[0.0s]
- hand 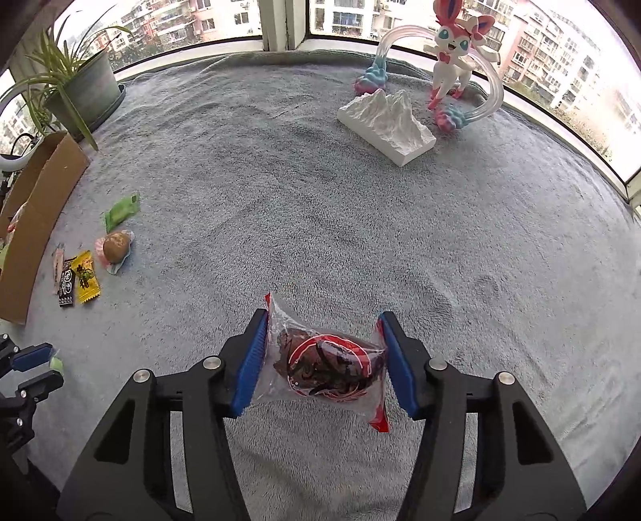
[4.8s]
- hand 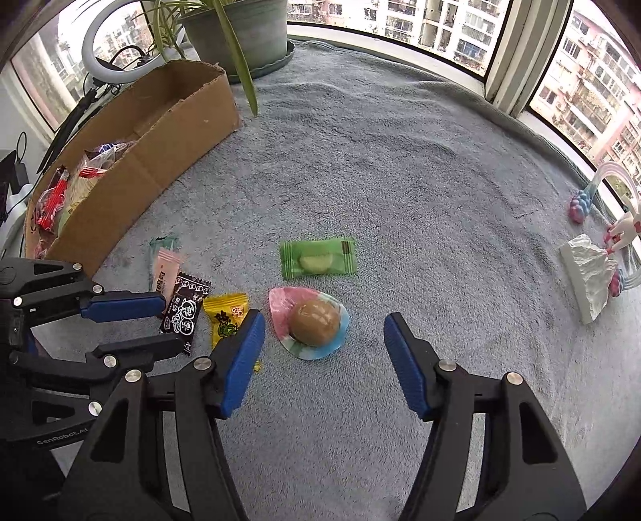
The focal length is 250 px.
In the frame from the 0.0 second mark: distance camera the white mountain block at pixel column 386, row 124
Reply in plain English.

The distance from the camera to the white mountain block at pixel column 386, row 124 comes out to 18.7 cm.

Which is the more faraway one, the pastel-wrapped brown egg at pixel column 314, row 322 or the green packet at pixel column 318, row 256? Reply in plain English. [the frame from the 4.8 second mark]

Between the green packet at pixel column 318, row 256 and the pastel-wrapped brown egg at pixel column 314, row 322, the one that lies farther from the camera is the green packet.

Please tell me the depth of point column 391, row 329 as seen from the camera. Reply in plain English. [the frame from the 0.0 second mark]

Point column 391, row 329 has a depth from the camera of 9.8 cm.

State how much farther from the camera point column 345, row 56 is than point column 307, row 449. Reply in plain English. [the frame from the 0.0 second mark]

The front-to-back separation from point column 307, row 449 back to point column 345, row 56 is 14.5 cm.

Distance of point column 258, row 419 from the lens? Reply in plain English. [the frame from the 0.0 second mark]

The camera depth at point column 258, row 419 is 12.1 cm.

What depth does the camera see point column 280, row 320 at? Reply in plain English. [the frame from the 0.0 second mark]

From the lens, point column 280, row 320 is about 10.7 cm away.

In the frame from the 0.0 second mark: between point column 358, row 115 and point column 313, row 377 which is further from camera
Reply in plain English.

From the camera's viewpoint, the farther of point column 358, row 115 and point column 313, row 377 is point column 358, row 115.

